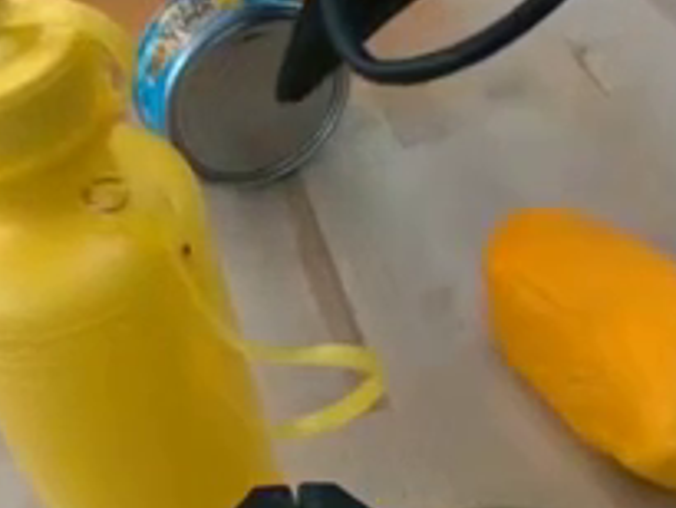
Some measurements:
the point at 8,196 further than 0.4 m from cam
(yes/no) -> no
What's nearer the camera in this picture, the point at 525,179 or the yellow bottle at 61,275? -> yellow bottle at 61,275
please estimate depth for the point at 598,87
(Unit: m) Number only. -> 0.479
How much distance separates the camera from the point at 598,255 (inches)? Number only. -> 13.3
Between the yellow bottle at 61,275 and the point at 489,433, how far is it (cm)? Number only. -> 17.0
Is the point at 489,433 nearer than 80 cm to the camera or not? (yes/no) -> yes
